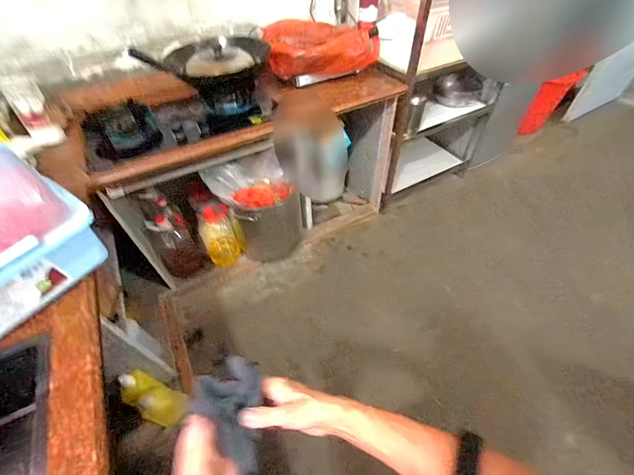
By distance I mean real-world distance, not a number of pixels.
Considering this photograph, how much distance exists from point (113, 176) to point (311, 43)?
3.135 feet

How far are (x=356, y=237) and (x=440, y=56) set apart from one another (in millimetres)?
1109

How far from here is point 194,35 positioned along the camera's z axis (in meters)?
1.231

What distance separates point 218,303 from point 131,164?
0.758 metres

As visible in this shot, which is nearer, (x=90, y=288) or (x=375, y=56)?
(x=90, y=288)

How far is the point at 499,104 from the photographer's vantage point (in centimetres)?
175.8

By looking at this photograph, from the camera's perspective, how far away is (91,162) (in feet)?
3.450

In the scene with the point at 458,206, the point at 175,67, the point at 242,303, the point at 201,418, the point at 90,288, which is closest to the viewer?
the point at 201,418

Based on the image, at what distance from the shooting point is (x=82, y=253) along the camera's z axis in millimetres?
641

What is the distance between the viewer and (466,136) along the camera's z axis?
196.0 centimetres

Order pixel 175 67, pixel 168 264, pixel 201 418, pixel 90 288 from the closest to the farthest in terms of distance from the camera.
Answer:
pixel 201 418 → pixel 90 288 → pixel 175 67 → pixel 168 264

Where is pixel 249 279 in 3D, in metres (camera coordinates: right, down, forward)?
(-0.359, 0.223, 1.572)

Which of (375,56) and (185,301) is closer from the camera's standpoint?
(375,56)

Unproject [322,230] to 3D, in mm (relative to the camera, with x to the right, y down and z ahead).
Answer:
(31, -40, 1729)

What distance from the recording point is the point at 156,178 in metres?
1.188

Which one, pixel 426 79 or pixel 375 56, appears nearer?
pixel 375 56

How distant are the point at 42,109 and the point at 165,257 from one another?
2.234 feet

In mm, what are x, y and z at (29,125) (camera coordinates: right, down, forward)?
(-981, -383, 1003)

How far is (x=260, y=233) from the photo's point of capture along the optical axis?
1559 mm

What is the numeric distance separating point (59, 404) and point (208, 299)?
3.240ft

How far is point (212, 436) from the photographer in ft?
1.094

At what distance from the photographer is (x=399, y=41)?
139.1cm

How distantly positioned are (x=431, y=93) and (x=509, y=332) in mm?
1405
